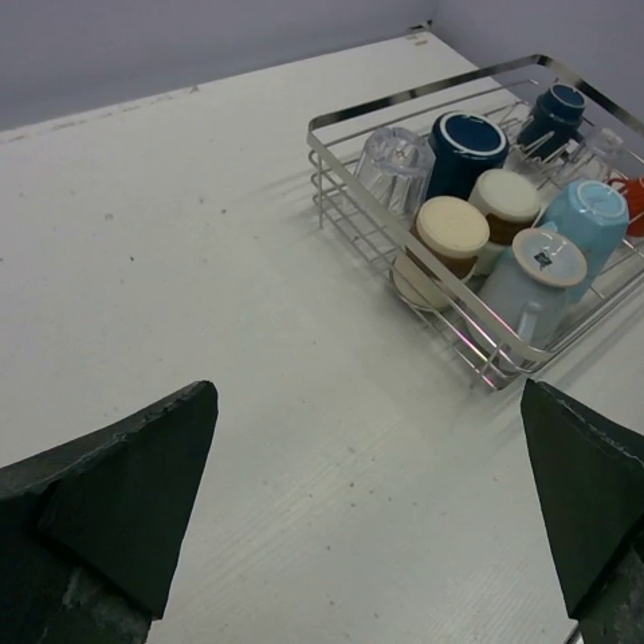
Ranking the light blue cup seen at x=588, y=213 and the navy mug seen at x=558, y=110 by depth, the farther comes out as the navy mug.
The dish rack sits 32 inches from the camera.
